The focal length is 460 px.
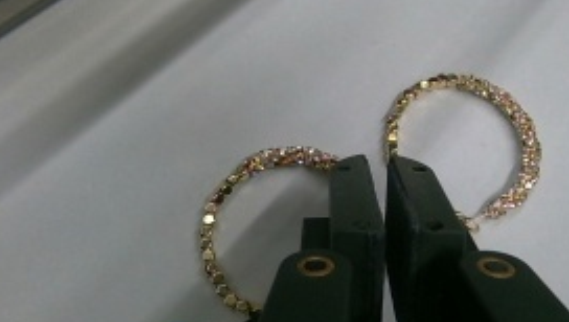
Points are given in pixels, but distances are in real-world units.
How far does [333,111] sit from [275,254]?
4.4 cm

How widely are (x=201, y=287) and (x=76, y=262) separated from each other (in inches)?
1.21

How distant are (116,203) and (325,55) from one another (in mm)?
72

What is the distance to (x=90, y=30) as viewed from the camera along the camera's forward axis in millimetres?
141

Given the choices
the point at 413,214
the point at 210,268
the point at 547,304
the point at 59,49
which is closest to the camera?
the point at 547,304

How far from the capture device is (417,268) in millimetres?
73

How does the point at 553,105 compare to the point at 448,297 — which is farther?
the point at 553,105

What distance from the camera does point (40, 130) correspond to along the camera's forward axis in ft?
0.422

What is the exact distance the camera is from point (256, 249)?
0.117 meters

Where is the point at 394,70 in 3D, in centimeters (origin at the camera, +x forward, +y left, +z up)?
(13.7, -3.4, 2.8)

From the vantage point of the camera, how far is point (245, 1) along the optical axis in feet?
0.477

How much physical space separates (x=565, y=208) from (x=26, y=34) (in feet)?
0.535

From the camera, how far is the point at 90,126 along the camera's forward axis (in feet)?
0.423

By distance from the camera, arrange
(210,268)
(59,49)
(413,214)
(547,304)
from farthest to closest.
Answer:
(59,49) → (210,268) → (413,214) → (547,304)

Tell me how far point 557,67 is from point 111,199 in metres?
0.139

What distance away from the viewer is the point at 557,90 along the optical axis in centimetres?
13.5

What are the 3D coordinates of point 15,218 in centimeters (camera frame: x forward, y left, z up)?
(12.0, 6.6, -1.4)

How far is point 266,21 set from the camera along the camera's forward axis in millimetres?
143

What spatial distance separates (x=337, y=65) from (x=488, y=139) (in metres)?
0.050

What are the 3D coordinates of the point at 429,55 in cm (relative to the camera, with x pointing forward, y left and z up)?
(13.9, -4.6, 3.3)

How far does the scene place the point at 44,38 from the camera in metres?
0.139

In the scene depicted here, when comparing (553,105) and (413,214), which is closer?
(413,214)

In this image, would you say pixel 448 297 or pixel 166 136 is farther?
pixel 166 136
